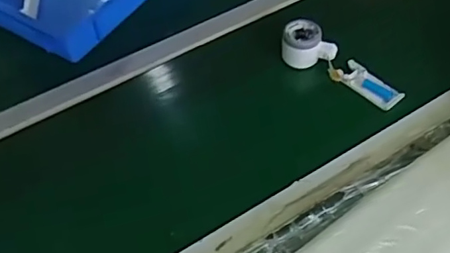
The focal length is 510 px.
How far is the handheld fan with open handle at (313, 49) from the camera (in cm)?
77.4
